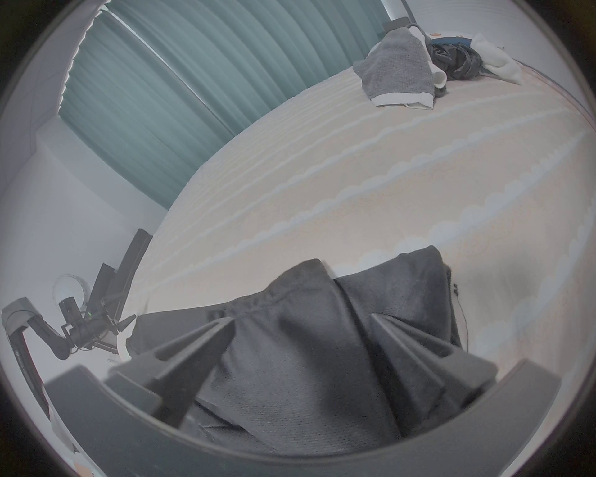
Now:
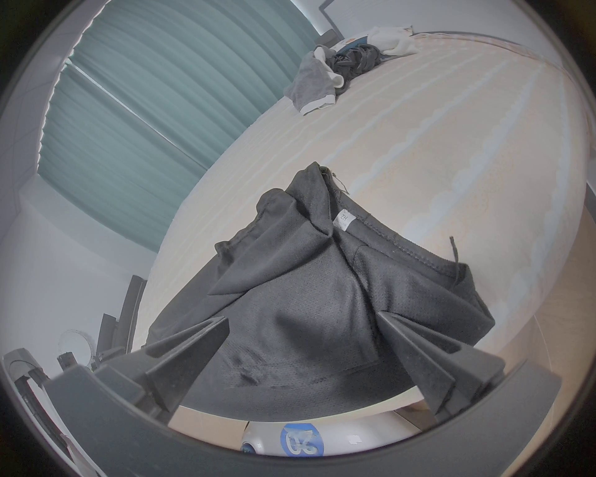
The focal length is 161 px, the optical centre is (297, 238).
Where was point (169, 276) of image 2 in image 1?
[164, 266]
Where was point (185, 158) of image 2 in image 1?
[213, 119]
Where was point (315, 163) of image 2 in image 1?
[441, 262]
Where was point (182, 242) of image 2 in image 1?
[185, 228]
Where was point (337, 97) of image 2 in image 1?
[435, 100]
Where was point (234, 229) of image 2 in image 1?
[245, 275]
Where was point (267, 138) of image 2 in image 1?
[317, 122]
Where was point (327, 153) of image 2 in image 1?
[443, 216]
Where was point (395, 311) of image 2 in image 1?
on the gripper
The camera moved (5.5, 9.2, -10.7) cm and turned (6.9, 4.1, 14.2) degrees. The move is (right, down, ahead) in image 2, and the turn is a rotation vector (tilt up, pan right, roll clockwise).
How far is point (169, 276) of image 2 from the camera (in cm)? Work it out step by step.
In image 1: (164, 266)
Lens distortion: too large to triangulate
Estimated depth ~ 44.0 cm
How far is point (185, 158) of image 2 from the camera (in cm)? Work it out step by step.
In image 1: (213, 119)
Lens distortion: too large to triangulate
Estimated depth ~ 131.5 cm
